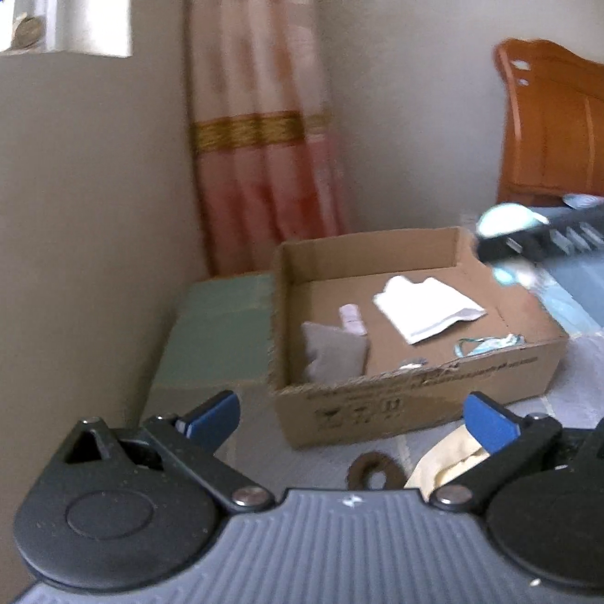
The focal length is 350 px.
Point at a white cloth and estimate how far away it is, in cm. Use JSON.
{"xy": [425, 309], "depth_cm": 37.3}
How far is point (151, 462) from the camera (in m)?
0.078
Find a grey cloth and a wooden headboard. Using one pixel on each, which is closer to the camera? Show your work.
Grey cloth: at (333, 354), depth: about 31.7 cm
Wooden headboard: at (584, 135), depth: about 93.5 cm
Comparison: 31.7 < 93.5
Closer to the camera: grey cloth
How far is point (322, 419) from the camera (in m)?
0.253
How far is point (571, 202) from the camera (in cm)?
100.7
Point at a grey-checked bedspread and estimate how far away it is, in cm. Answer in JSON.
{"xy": [602, 404], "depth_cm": 28.8}
